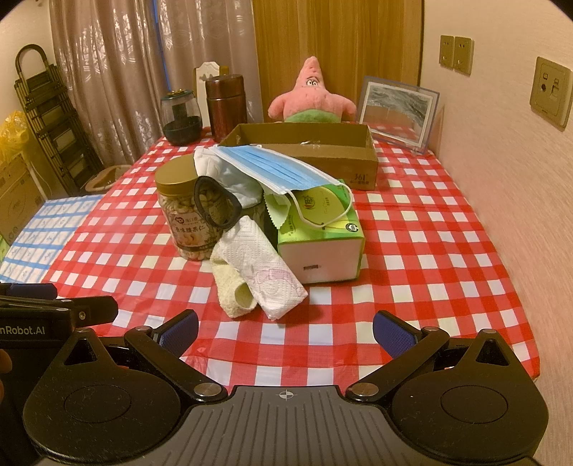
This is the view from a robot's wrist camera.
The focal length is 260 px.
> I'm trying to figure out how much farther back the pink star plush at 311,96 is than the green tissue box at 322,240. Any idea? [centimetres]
Approximately 32.5 centimeters
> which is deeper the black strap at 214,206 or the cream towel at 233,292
The black strap
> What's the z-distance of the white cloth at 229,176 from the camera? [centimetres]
Approximately 34.0 centimeters
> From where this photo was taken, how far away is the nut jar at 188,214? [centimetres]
Approximately 34.2 centimeters
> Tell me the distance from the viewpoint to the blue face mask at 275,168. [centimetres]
Approximately 30.6 centimeters
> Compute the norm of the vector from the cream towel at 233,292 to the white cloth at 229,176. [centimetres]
Approximately 15.1 centimeters
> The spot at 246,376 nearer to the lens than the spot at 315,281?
Yes
